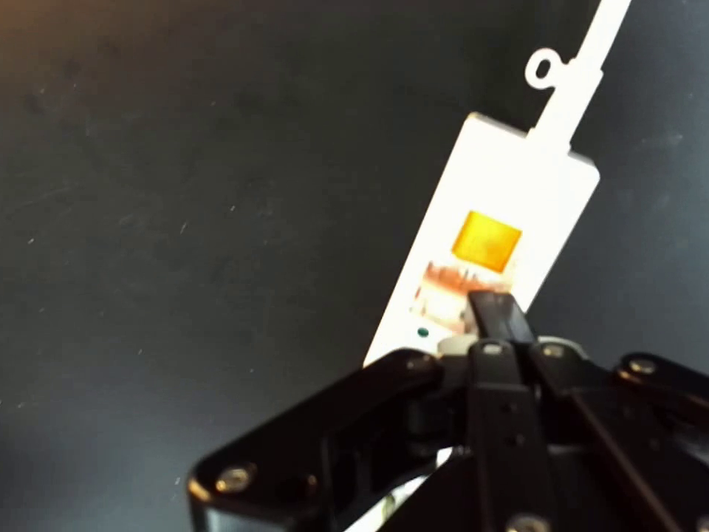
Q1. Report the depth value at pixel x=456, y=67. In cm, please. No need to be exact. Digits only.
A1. 23

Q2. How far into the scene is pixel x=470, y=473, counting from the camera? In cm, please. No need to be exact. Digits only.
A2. 9

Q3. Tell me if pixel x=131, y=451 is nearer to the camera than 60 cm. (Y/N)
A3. Y

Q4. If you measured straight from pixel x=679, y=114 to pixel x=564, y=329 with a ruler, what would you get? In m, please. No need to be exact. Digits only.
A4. 0.11

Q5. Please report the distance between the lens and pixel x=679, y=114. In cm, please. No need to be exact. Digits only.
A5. 21

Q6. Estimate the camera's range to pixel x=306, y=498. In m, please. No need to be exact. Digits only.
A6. 0.09

